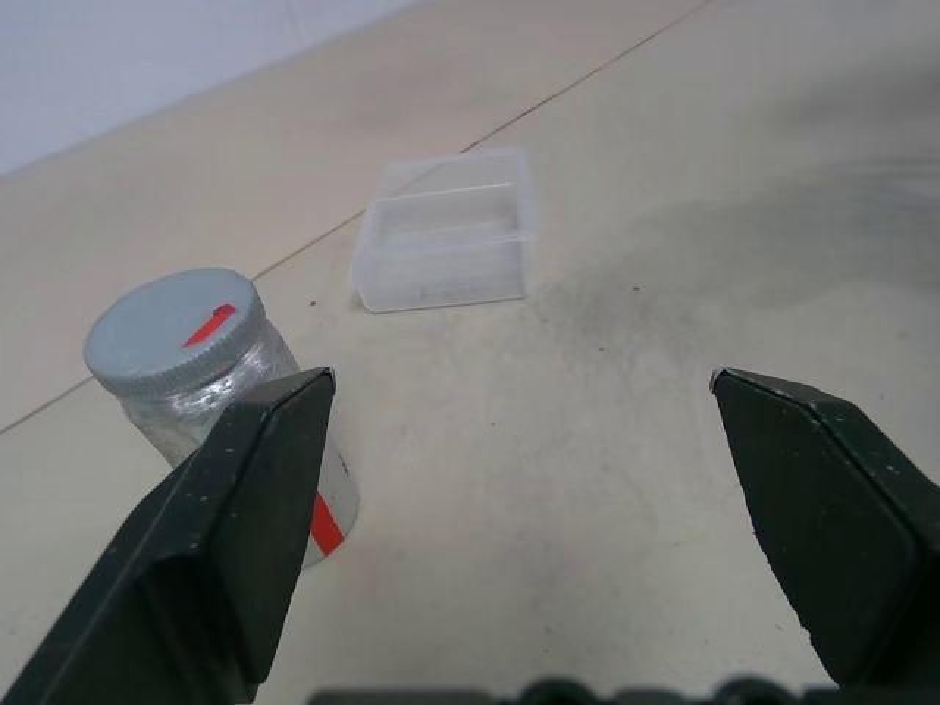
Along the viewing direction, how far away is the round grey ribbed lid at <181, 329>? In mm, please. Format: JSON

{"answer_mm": 157}

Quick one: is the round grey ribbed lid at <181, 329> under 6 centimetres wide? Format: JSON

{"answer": true}

